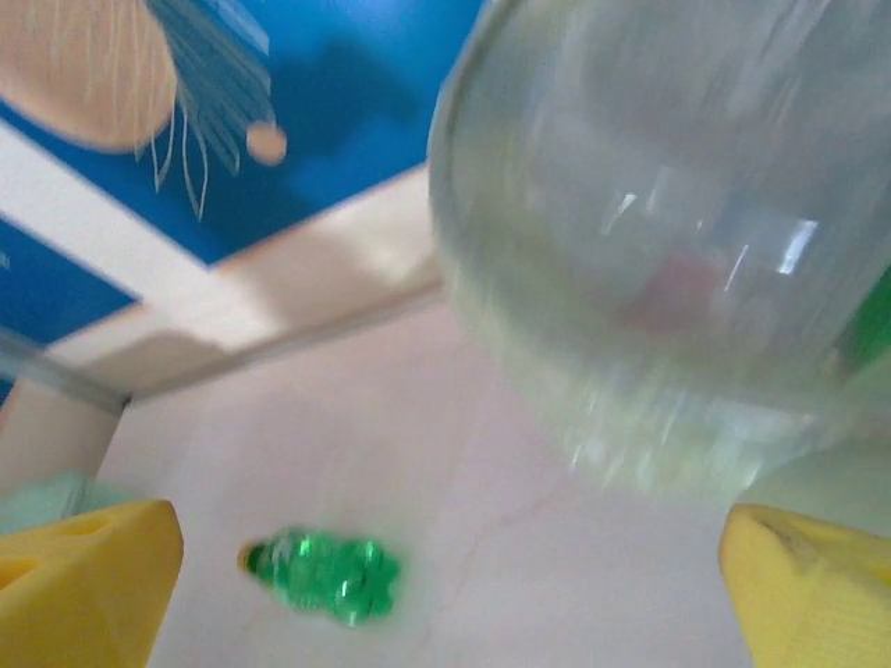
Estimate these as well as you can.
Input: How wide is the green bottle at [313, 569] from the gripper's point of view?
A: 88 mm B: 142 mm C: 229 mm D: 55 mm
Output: D
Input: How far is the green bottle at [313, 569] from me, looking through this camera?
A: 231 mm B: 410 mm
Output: B
